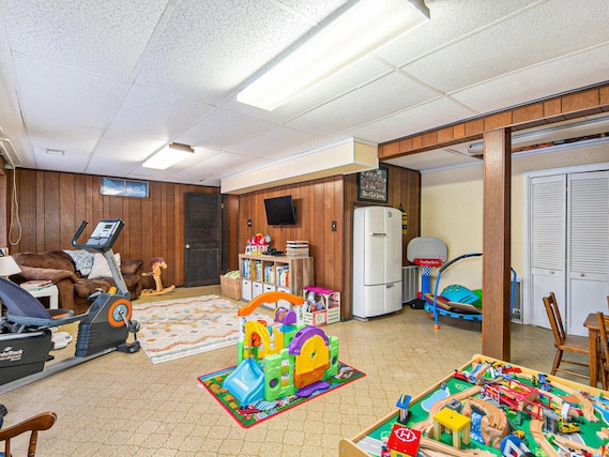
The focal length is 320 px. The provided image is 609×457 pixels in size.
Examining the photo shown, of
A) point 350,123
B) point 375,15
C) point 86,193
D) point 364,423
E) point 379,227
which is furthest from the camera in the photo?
point 86,193

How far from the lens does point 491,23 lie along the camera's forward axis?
1.73 m

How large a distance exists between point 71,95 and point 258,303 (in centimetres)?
230

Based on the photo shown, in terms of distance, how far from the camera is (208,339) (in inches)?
149

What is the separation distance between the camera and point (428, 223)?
5.90 meters

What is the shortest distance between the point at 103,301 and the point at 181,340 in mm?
969

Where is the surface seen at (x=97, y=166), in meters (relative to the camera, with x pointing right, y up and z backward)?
(-3.57, 1.07, -5.42)

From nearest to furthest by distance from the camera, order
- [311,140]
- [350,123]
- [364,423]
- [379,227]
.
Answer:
[364,423], [350,123], [311,140], [379,227]

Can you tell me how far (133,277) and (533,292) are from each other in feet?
21.8

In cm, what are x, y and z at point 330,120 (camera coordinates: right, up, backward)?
(26, 109, -322)

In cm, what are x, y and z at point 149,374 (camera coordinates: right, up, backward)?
(-144, -135, -292)

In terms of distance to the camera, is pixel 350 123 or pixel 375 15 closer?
pixel 375 15

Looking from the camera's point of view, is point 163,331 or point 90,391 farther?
point 163,331

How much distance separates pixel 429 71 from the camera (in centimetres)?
225

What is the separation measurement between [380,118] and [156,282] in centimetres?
548

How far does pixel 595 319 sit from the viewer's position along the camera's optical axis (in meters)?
2.75

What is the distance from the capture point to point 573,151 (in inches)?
167

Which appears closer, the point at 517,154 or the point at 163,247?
the point at 517,154

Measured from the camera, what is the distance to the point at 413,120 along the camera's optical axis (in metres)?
3.23

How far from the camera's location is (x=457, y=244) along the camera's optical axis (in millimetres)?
5439

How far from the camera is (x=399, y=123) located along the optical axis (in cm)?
333

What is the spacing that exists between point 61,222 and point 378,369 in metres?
6.15

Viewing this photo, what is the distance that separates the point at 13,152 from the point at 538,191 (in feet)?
24.1
